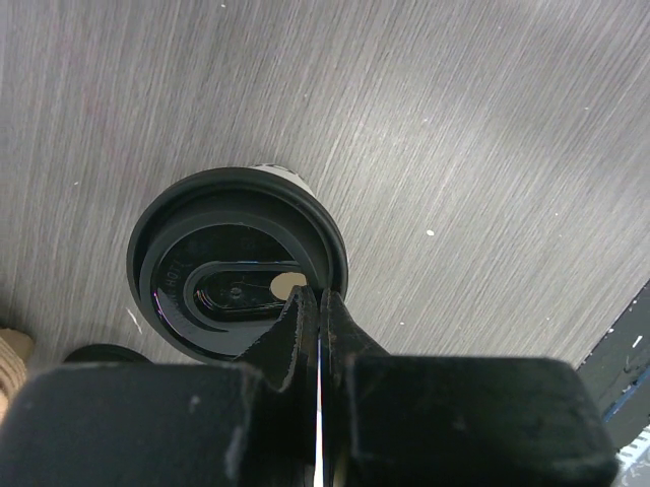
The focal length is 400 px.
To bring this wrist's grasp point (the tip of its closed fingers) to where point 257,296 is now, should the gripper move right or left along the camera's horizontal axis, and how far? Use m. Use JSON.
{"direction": "left", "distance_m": 0.023}

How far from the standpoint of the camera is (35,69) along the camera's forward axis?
0.799ft

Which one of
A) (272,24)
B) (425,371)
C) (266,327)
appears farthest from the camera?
(272,24)

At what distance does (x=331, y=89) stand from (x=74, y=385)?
25.2cm

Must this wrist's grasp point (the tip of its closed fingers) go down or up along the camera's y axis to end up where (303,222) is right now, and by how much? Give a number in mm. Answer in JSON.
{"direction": "up", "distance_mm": 27}

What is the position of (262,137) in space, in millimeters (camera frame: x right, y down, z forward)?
(-42, -72, 266)

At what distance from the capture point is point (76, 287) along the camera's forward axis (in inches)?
11.85

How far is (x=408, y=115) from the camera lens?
0.871 ft

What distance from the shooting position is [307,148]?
0.888ft

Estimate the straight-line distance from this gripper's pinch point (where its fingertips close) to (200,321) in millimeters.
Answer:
47

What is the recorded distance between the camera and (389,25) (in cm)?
24.5

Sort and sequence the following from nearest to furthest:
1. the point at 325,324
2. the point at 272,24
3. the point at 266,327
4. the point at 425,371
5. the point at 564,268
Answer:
the point at 425,371 → the point at 325,324 → the point at 266,327 → the point at 272,24 → the point at 564,268

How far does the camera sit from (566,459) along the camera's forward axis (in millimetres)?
30

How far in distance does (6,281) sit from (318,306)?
0.29 meters

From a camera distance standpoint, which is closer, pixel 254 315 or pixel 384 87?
pixel 254 315

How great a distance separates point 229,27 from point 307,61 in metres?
0.05

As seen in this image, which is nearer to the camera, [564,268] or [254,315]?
[254,315]

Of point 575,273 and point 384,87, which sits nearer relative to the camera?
point 384,87

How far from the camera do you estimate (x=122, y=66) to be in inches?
9.67

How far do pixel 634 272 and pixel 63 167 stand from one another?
43.9 centimetres

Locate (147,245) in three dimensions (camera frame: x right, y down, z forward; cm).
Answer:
(-6.6, 0.0, 14.8)

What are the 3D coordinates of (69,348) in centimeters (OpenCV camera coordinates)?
(-20.8, 8.4, 32.1)

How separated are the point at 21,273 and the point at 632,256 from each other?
47.3 cm

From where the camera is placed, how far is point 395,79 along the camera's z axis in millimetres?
257

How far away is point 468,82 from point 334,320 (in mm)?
219

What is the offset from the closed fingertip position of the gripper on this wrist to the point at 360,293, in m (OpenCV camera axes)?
(0.030, 0.020, 0.166)

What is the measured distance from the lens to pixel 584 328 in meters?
0.34
